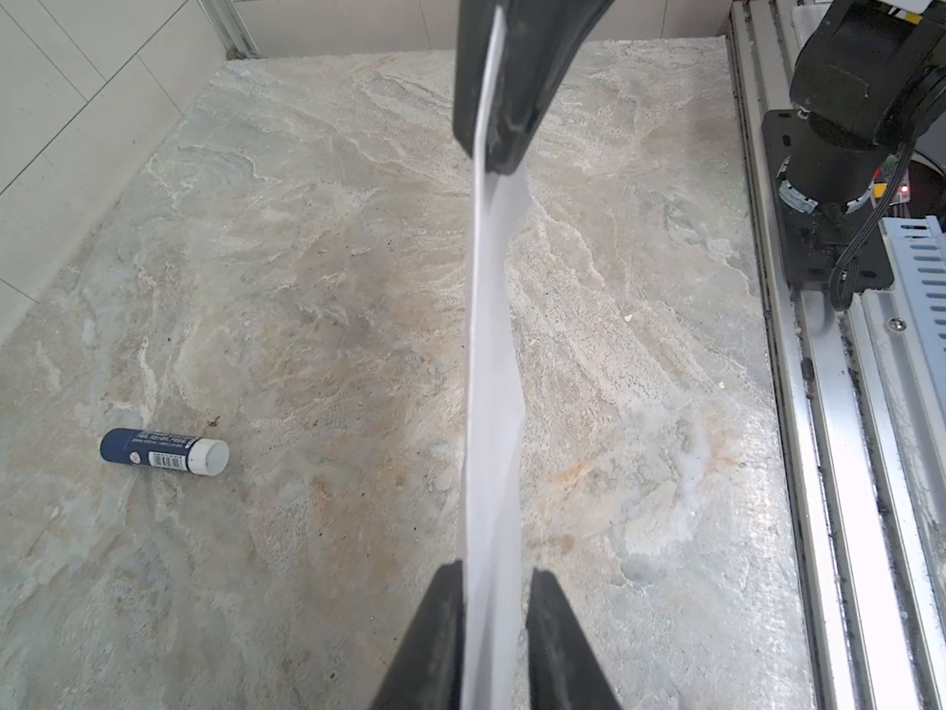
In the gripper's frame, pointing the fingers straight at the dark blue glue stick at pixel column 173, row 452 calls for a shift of 24 cm to the left and 16 cm down.
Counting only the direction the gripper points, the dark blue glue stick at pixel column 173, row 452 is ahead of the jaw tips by 22 cm.
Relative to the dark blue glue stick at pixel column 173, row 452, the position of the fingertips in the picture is lower.
